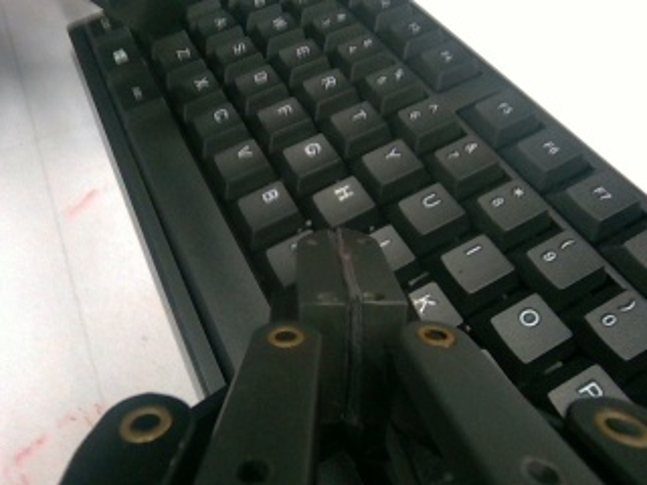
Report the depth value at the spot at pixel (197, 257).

Close to 4.6 in.

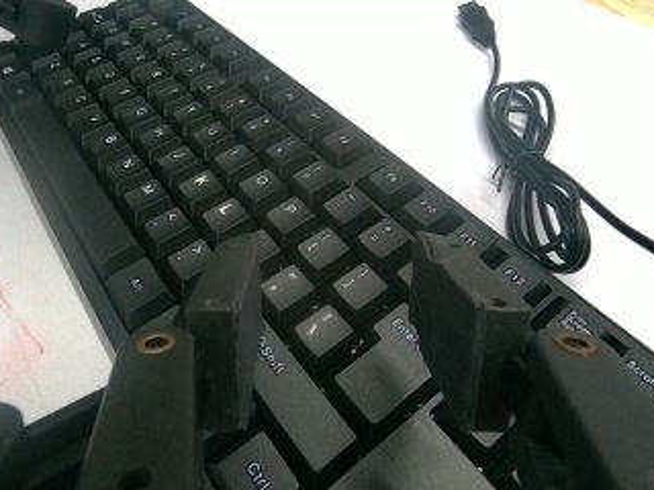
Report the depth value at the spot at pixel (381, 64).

Close to 10.3 in.

